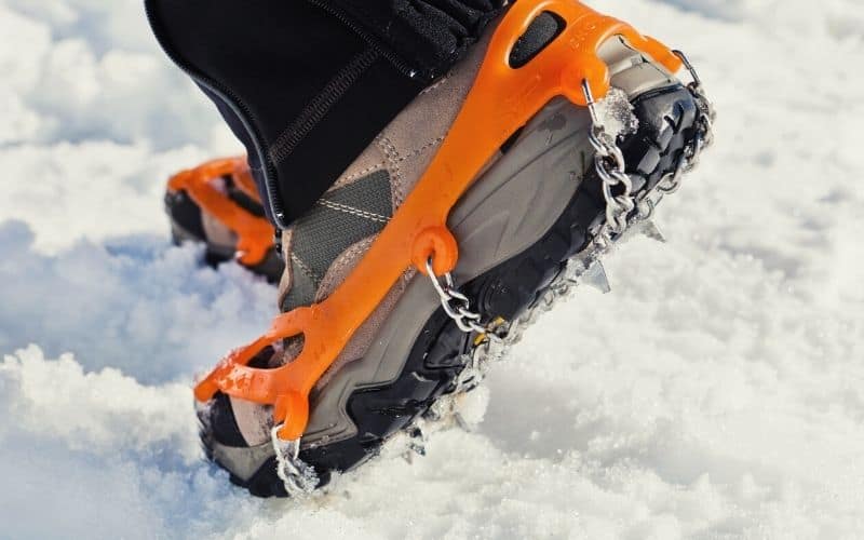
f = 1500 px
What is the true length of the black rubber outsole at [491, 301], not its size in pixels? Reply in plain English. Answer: I'd guess 0.268 metres.
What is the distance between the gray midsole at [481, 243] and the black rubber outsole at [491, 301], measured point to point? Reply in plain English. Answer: Roughly 0.027 metres.
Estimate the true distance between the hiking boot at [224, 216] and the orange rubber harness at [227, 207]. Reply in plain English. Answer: Roughly 0.007 metres.
